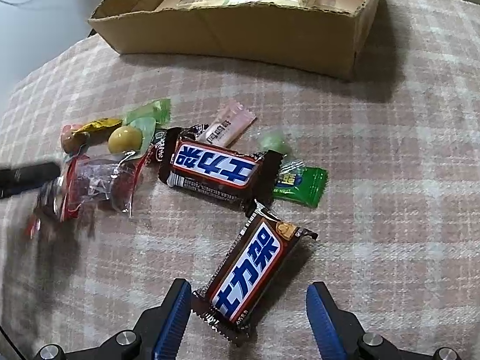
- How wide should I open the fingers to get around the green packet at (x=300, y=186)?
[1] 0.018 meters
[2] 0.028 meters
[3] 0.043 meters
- 2
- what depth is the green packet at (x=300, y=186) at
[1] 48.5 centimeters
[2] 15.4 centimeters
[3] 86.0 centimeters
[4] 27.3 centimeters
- 2
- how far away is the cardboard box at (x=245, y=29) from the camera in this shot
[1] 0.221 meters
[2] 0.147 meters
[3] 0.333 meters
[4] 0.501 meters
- 2
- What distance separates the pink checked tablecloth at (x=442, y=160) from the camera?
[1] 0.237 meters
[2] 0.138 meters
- 2
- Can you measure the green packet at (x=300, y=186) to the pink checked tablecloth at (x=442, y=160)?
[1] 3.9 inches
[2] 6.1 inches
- 1
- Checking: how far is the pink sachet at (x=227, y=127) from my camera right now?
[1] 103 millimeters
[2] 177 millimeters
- 2
